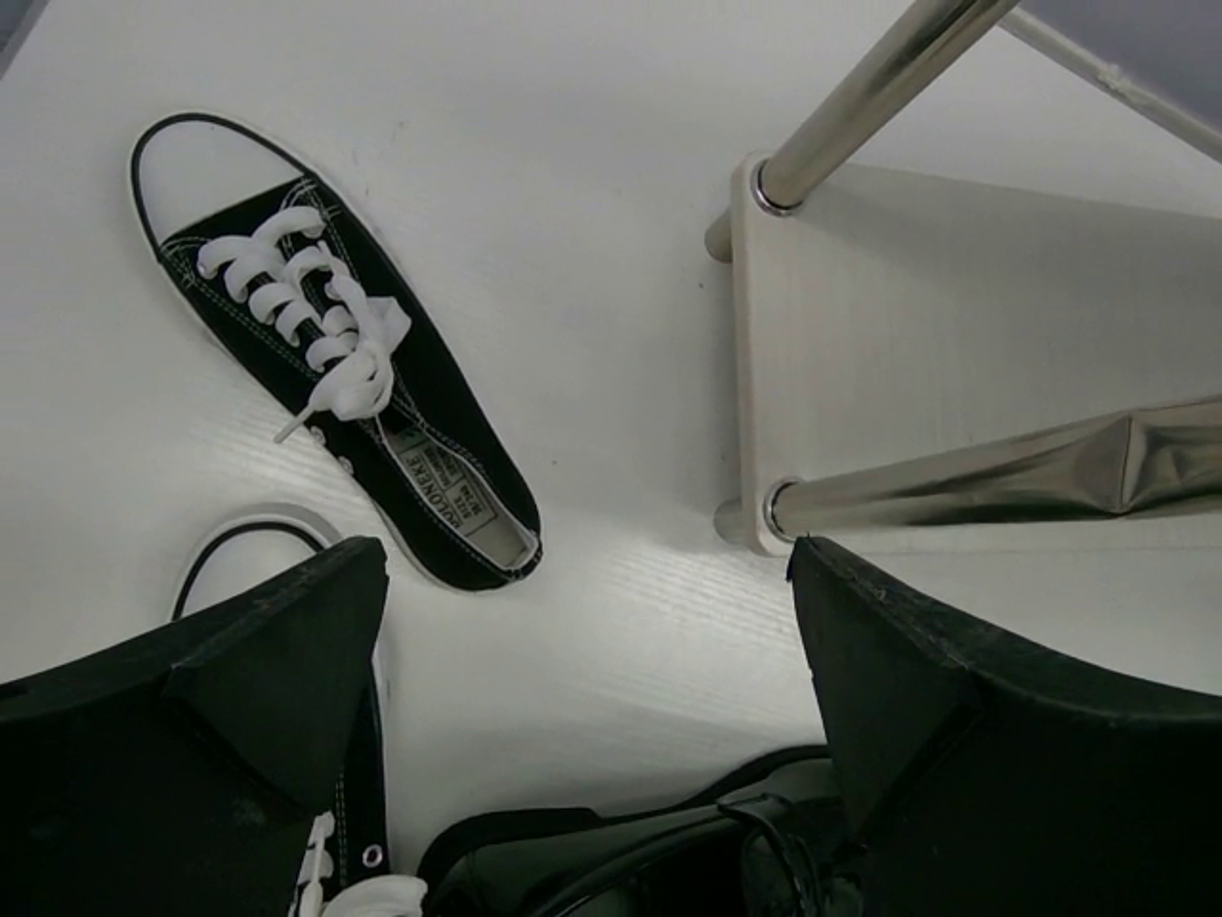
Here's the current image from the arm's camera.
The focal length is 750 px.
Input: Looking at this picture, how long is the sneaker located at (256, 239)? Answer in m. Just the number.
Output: 0.265
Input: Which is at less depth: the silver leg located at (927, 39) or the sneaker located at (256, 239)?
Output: silver leg
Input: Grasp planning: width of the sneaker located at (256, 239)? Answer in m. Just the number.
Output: 0.076
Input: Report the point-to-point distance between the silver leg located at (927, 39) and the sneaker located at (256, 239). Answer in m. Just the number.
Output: 0.265
